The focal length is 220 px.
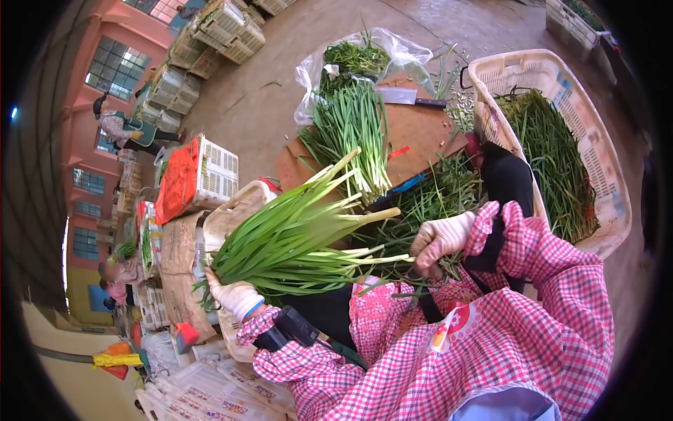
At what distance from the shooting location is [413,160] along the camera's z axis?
565 mm

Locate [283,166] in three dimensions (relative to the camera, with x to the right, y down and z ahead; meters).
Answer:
(-0.172, -0.147, 0.796)

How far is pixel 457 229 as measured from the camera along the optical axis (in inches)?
11.17

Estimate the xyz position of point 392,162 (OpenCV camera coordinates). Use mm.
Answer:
(181, -122, 593)

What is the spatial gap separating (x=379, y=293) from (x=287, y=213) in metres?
0.365

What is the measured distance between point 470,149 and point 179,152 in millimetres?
1728

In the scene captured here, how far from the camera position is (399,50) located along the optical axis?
687 millimetres

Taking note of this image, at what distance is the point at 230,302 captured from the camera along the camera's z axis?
28.9cm

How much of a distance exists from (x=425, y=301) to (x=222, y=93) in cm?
252.2

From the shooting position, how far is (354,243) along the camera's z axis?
89.4 centimetres

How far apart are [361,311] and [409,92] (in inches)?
25.64

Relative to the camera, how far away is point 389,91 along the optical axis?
0.648 meters

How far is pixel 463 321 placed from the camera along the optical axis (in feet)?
0.786

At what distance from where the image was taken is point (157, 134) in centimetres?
218.2

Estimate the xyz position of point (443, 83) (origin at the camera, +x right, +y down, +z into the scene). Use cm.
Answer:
(56.7, -60.7, 83.7)

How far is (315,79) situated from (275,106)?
1.802 ft

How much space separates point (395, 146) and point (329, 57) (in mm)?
636

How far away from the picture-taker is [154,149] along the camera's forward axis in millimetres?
1927
